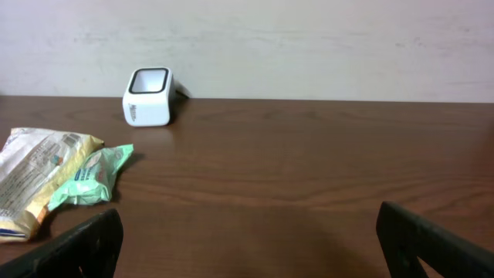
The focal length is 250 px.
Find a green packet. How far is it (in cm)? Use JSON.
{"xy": [86, 189], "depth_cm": 30.4}
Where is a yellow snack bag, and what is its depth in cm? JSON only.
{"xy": [43, 154], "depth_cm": 32.9}
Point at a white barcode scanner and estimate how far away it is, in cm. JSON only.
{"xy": [150, 93], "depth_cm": 47.9}
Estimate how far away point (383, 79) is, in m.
0.558
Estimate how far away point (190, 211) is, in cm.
31.1
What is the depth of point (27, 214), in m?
0.283
